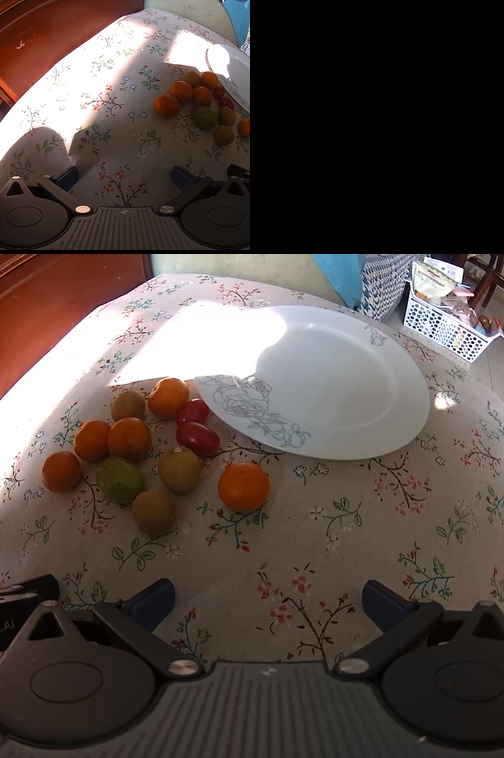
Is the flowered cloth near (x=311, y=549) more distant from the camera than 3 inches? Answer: Yep
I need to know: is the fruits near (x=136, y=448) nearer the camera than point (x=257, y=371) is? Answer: Yep
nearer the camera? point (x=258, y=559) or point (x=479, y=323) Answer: point (x=258, y=559)
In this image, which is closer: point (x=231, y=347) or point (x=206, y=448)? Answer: point (x=206, y=448)
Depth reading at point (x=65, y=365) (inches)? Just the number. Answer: 10
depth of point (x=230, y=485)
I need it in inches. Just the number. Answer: 6
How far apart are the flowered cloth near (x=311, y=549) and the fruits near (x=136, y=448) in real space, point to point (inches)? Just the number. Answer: 5
